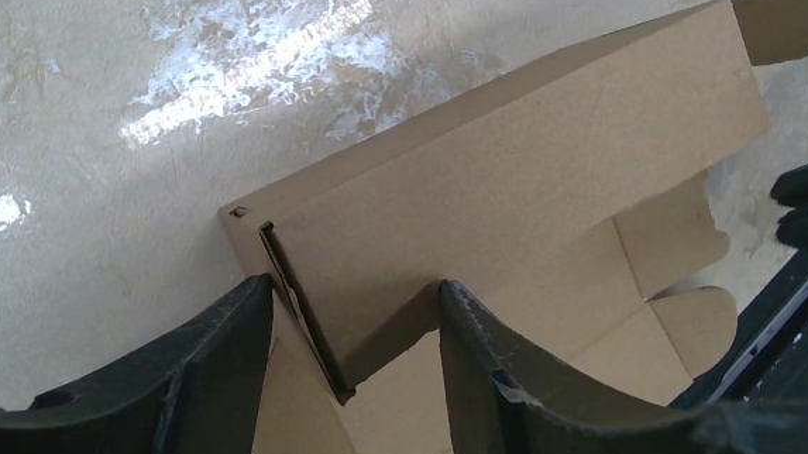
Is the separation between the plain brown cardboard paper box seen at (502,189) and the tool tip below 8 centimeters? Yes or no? Yes.
